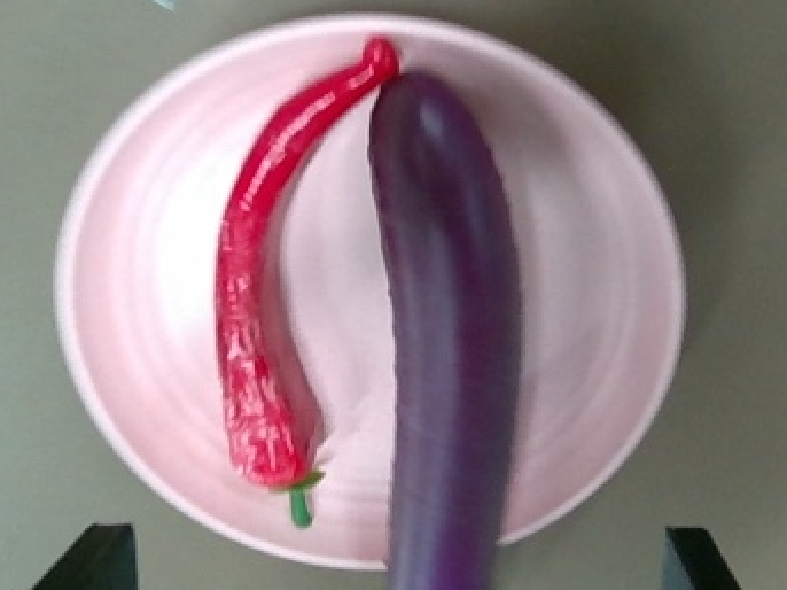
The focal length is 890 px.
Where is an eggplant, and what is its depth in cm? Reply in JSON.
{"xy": [448, 251], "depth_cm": 24.3}
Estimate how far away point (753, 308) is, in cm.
31.6
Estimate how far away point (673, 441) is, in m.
0.34
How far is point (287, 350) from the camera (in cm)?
30.3
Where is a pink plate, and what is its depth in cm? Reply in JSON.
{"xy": [593, 221], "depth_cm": 29.0}
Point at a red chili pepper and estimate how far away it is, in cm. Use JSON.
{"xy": [271, 416], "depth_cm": 29.2}
